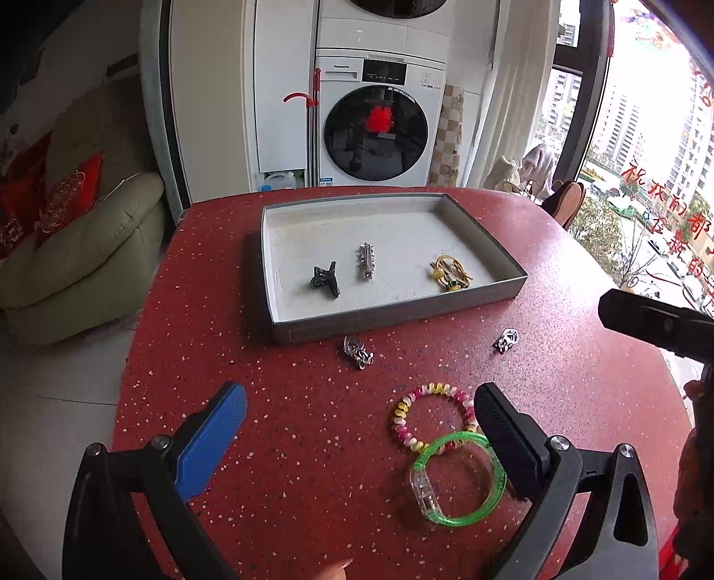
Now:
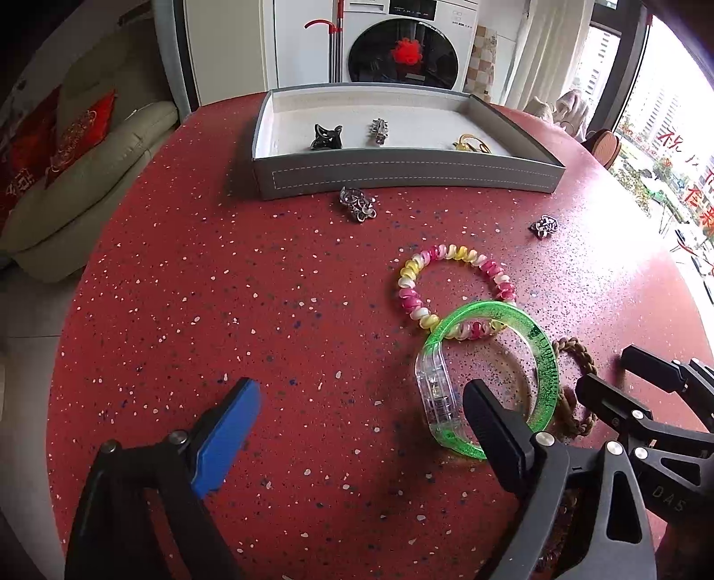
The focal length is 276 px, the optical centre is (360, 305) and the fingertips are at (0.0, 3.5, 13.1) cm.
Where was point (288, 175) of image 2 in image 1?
[301, 332]
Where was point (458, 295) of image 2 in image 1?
[436, 421]
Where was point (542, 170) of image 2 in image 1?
[507, 285]
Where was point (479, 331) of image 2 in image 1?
[451, 446]
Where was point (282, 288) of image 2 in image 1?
[313, 430]
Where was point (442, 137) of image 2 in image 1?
[420, 259]
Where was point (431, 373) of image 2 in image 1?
[420, 482]
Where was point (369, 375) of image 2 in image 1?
[380, 485]
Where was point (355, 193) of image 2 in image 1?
[355, 342]
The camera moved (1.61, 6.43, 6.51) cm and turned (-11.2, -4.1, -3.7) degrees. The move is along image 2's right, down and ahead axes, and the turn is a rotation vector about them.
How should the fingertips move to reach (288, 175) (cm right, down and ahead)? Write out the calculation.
Match in image 1: (301, 332)
Lens distortion: too large to triangulate
Estimated depth ≈ 17.3 cm
Right of the camera ≈ -5.0 cm
Down from the camera ≈ -9.1 cm
Offset = (right, down, depth) − fingertips = (-5.0, -9.1, 17.3) − (0.0, 3.5, 13.1) = (-5.0, -12.6, 4.2) cm
Between the fingers? no
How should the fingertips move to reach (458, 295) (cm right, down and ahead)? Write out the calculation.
Match in image 1: (436, 421)
Lens distortion: too large to triangulate
Estimated depth ≈ 15.3 cm
Right of the camera ≈ 5.7 cm
Down from the camera ≈ -0.6 cm
Offset = (right, down, depth) − fingertips = (5.7, -0.6, 15.3) − (0.0, 3.5, 13.1) = (5.7, -4.1, 2.2) cm
Between the fingers? no
